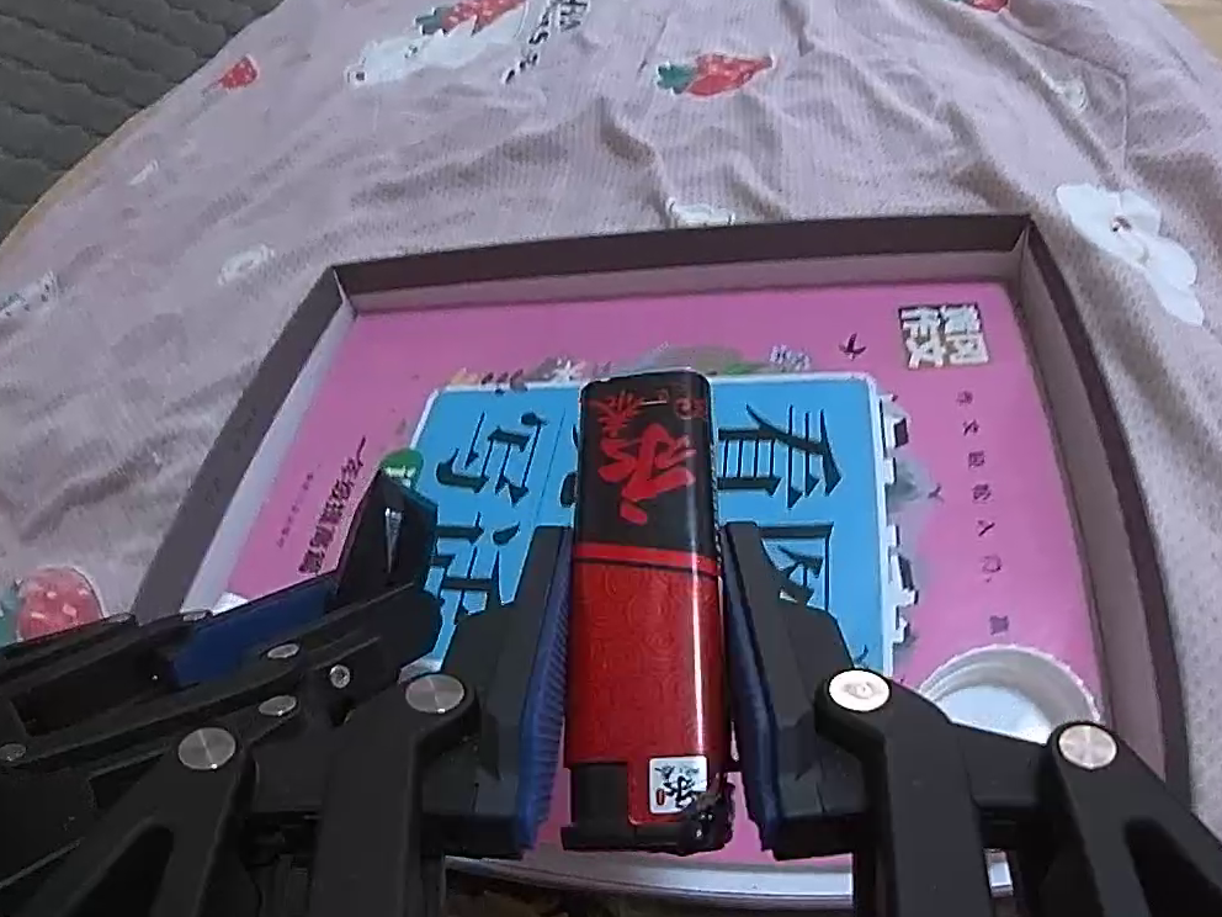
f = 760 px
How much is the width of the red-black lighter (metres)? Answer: 0.021 metres.
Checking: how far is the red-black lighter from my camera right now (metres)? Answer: 0.089 metres.
